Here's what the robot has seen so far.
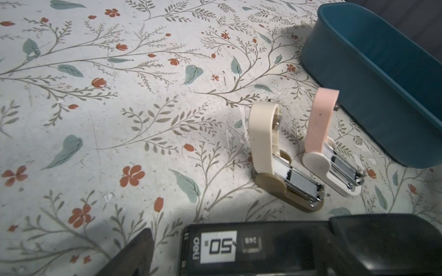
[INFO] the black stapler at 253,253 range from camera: 3.9 in
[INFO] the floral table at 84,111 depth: 6.3 in
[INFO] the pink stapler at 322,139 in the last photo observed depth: 6.1 in
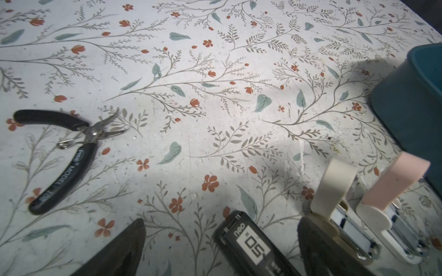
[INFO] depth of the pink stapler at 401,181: 4.7 in
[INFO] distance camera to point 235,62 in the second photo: 9.2 in
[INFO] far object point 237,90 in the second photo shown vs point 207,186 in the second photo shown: point 237,90 in the second photo shown
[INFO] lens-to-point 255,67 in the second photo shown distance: 9.3 in
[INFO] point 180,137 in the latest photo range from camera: 6.7 in
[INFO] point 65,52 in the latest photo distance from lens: 7.7 in
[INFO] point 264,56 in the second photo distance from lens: 9.8 in
